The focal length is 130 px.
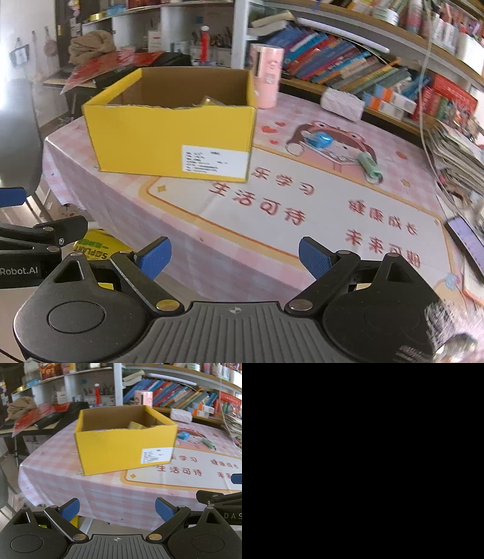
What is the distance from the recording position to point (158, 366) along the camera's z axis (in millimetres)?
570

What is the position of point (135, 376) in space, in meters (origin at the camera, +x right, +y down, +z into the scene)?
(0.091, -0.519, 0.663)

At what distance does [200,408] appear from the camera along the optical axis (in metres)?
0.645

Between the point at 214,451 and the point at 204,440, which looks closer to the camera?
the point at 214,451

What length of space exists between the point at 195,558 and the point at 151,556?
2.1cm

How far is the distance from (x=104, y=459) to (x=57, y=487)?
183 mm

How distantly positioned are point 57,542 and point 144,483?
0.839 feet

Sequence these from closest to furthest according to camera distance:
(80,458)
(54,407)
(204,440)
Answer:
(80,458) → (204,440) → (54,407)

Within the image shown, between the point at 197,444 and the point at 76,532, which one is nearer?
the point at 76,532

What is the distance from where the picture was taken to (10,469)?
58.67 inches

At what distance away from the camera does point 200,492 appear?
0.142 m

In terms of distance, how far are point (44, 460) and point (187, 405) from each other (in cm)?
83.6

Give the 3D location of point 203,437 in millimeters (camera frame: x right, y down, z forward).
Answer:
(351, -103, 464)

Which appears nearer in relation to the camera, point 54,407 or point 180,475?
point 180,475

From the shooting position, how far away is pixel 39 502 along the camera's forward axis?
1.561ft

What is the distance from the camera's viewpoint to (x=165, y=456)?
32.9 cm

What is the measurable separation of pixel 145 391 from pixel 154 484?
0.441m

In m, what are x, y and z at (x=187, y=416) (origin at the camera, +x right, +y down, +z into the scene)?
(0.362, -0.246, 0.613)

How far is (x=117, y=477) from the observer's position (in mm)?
307

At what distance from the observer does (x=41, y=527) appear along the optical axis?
0.191 ft

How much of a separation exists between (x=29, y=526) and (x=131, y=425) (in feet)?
1.245

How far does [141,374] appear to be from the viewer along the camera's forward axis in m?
0.660

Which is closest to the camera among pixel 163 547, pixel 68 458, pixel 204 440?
pixel 163 547
